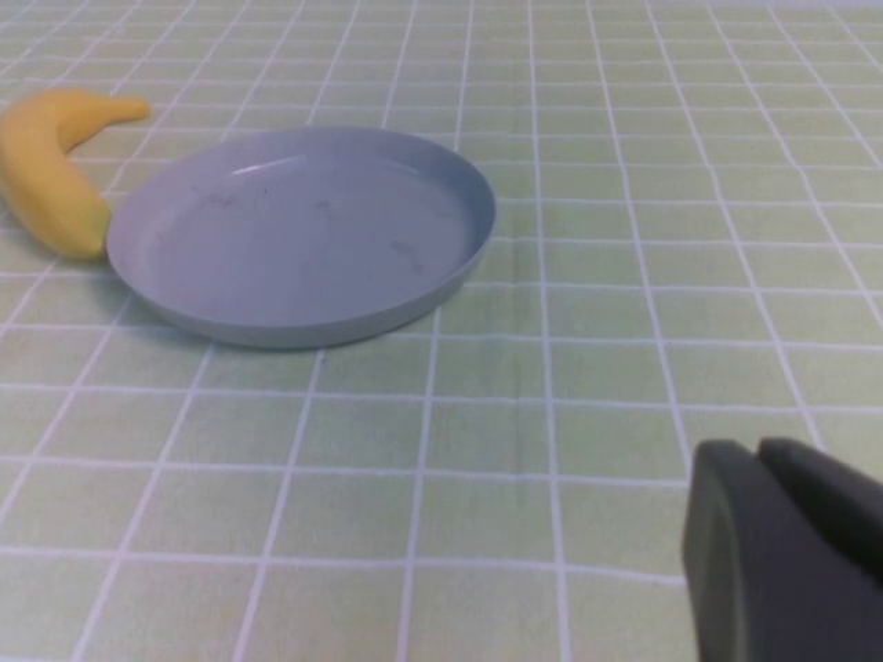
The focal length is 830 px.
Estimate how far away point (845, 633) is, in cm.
6.9
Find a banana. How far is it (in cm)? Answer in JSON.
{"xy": [48, 164], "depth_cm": 42.5}
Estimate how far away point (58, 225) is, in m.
0.405
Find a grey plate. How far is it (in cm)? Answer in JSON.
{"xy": [301, 228], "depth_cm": 43.5}
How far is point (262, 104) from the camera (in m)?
0.565
